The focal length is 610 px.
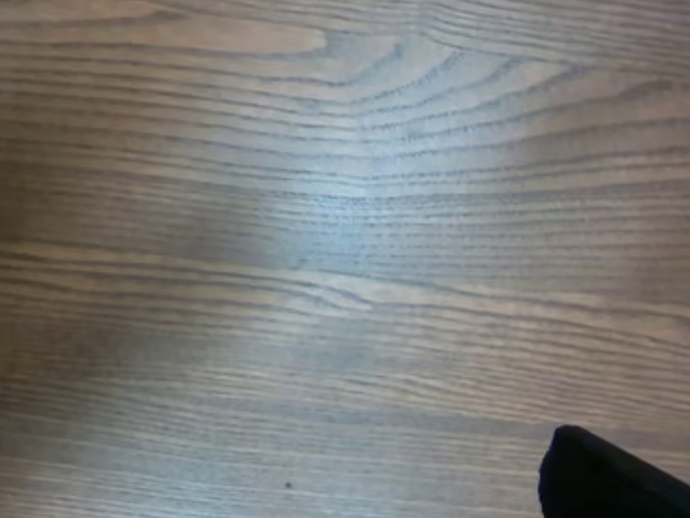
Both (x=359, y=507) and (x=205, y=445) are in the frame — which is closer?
(x=205, y=445)

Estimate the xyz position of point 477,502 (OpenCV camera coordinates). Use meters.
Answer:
(0.071, 0.134, 0.357)

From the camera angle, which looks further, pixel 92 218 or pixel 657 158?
pixel 657 158

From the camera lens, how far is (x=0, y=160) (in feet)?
0.917

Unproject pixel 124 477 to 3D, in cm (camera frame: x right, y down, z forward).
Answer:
(-11.7, 11.6, 31.4)

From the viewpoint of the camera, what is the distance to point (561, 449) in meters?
0.097

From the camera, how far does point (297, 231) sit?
31.5cm

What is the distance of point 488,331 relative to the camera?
0.344 metres

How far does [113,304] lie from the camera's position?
30.1 cm

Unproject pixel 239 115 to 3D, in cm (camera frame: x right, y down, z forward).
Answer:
(-5.4, -7.2, 30.1)

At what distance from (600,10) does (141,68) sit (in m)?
0.239

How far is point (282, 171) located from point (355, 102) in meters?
0.051

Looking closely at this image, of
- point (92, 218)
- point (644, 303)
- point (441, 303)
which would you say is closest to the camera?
point (92, 218)

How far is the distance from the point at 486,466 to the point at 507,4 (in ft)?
0.810

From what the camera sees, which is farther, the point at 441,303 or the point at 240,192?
the point at 441,303

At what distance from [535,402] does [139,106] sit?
0.867 ft

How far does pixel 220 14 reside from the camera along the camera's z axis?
29.3 centimetres

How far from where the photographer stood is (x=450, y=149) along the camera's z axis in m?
0.326

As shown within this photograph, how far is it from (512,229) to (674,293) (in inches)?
3.93

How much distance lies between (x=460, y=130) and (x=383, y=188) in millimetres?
50

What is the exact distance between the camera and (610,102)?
0.341m

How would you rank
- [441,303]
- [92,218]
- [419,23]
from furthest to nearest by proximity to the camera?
[441,303], [419,23], [92,218]

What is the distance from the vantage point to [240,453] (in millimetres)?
325
